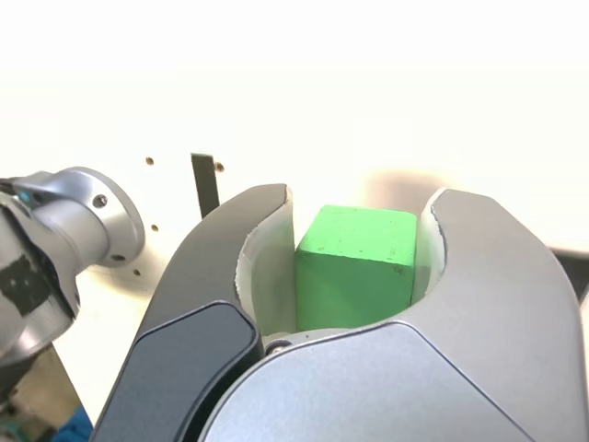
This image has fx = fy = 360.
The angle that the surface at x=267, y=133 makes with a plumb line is 90 degrees.
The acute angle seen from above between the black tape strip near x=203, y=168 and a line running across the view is 88 degrees.
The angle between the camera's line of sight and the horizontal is 56 degrees.
